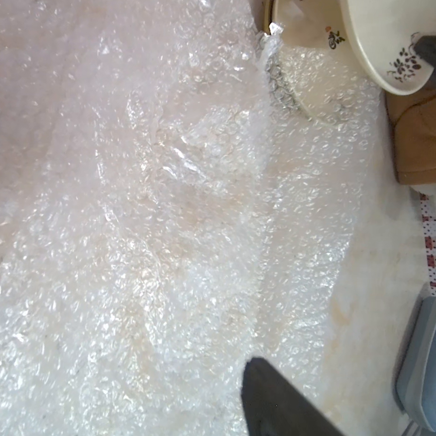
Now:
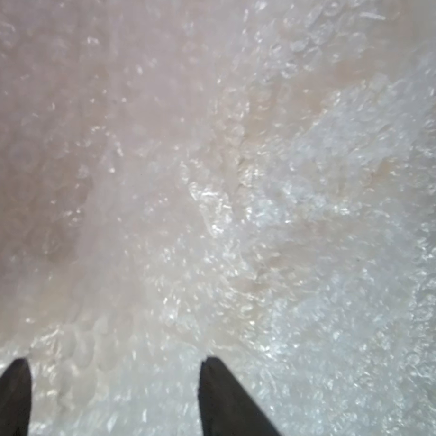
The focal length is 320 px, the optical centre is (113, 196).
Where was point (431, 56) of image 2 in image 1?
[265, 142]
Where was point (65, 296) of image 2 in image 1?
[35, 226]
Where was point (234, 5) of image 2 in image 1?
[152, 84]
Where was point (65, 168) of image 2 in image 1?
[48, 144]
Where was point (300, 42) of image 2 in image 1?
[188, 113]
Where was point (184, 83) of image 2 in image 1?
[121, 117]
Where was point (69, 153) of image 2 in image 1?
[52, 137]
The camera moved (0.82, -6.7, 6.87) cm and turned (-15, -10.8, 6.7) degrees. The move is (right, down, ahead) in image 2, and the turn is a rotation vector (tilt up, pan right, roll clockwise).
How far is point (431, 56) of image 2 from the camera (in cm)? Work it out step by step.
Same point in image 1: (265, 142)
Lens distortion: small, but non-square pixels can throw off triangulation
Depth by eye ≈ 17.9 cm
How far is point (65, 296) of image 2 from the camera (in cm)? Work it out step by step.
Same point in image 1: (35, 226)
Lens distortion: small, but non-square pixels can throw off triangulation
Depth by eye ≈ 12.3 cm
